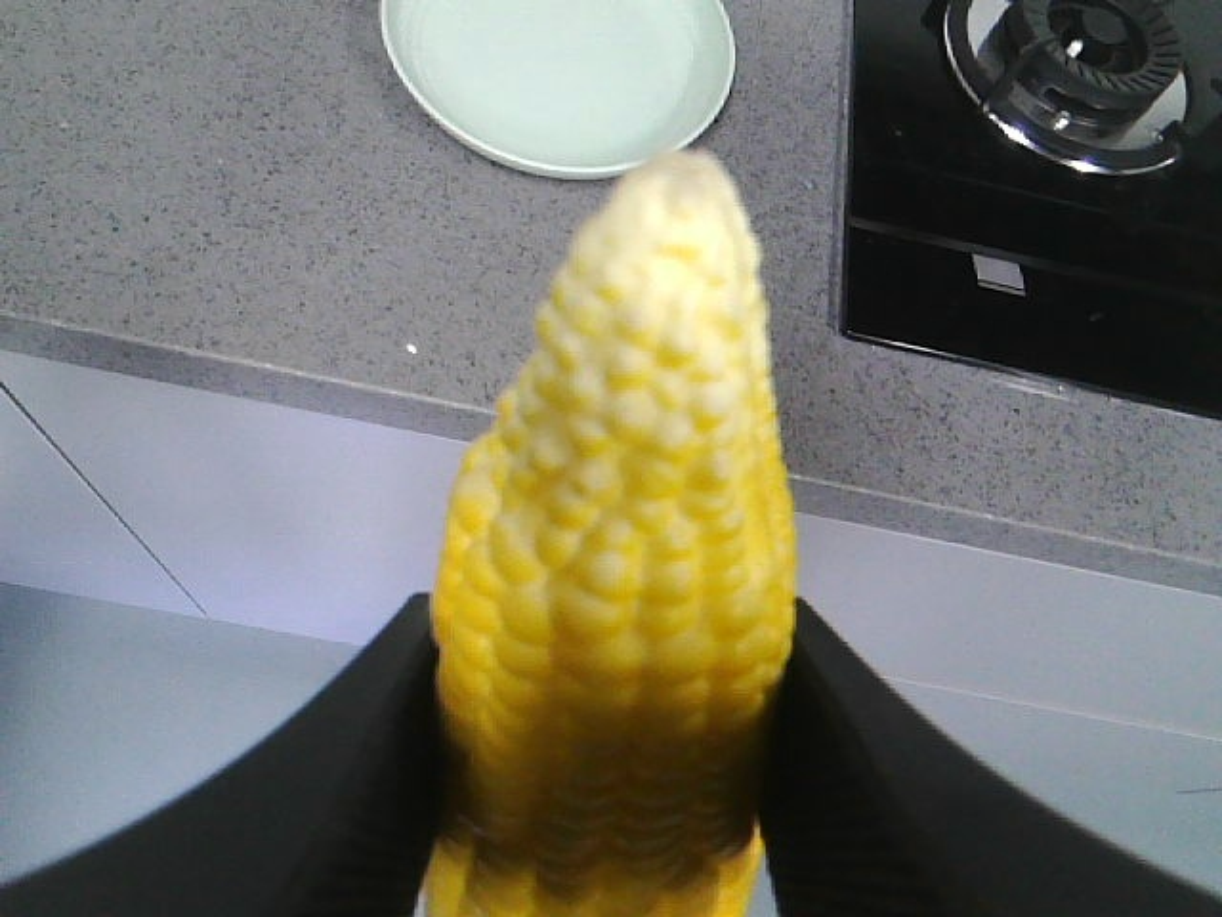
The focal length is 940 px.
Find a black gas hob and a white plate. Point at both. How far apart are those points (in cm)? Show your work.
Black gas hob: pixel (1037, 142), depth ≈ 57.9 cm
White plate: pixel (558, 86), depth ≈ 53.8 cm
Gap in the image plane ≈ 29.0 cm
Depth gap = 57.9 - 53.8 = 4.1 cm
Straight-line distance = sqrt(gap in the image plane^2 + depth gap^2) = sqrt(29.0^2 + 4.1^2) = 29.3 cm
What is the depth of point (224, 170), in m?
0.482
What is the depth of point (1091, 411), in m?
0.510
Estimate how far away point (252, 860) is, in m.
0.063
